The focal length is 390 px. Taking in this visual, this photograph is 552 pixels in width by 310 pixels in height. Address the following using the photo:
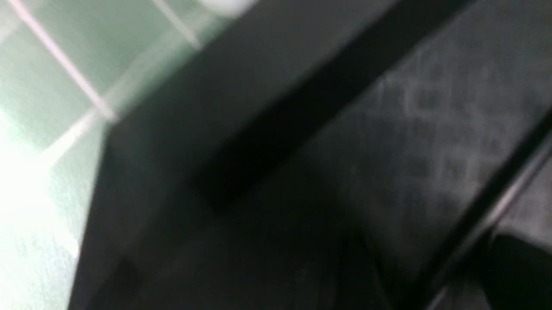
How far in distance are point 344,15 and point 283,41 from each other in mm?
22

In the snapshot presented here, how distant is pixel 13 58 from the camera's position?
15.0 cm

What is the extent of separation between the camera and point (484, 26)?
12.8 cm

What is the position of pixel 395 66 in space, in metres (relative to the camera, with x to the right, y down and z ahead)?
(0.037, -0.032, 0.132)

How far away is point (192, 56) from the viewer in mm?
141

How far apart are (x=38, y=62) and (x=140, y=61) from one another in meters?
0.041

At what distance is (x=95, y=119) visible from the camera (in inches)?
5.75

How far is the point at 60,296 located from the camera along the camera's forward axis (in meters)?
0.147

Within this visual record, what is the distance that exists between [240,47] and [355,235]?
7.7cm

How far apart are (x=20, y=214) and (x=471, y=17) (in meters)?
0.176

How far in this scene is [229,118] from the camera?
5.47 inches

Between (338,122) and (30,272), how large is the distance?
12.8 cm

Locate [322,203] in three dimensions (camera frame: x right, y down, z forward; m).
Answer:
(0.013, 0.014, 0.134)

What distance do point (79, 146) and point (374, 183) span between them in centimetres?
10.9

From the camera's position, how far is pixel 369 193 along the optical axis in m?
0.132

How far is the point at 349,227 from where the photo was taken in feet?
0.436

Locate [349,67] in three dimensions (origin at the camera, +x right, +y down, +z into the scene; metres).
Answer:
(0.022, -0.032, 0.133)

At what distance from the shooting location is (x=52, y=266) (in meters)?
0.148
